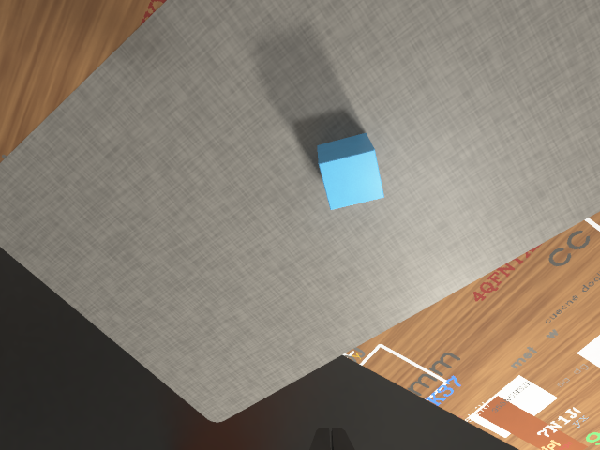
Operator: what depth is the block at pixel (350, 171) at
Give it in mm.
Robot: ~277 millimeters
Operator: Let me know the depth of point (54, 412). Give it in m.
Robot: ~1.305 meters
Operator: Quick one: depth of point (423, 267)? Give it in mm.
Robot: ~362 millimeters
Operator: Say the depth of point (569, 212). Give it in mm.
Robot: ~337 millimeters
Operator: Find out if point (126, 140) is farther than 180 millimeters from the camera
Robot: yes
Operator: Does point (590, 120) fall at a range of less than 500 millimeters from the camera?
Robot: yes
